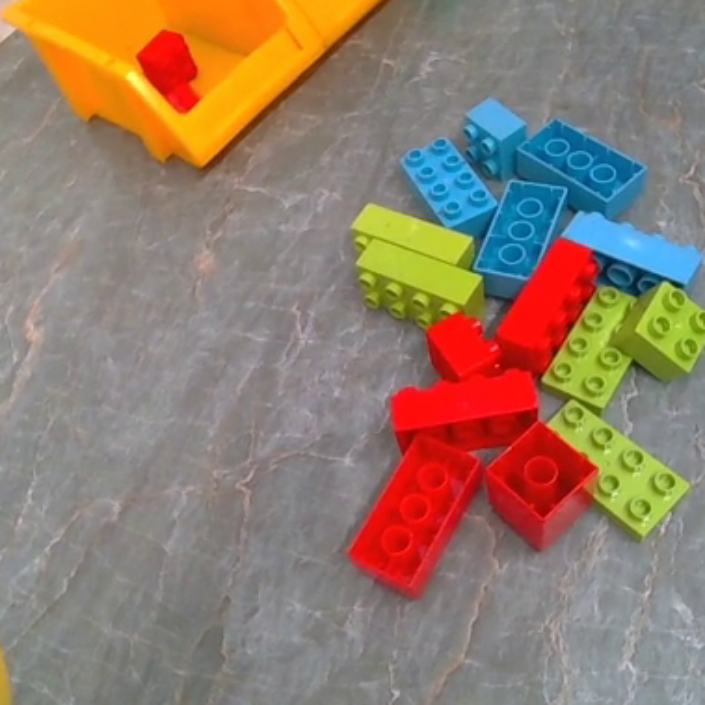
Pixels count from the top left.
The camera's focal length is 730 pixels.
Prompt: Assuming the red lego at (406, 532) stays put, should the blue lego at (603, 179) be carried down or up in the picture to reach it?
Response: down

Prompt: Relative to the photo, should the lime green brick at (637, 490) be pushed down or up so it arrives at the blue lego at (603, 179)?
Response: up

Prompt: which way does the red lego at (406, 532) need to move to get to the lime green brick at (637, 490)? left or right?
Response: right

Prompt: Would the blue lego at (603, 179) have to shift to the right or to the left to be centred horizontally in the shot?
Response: left

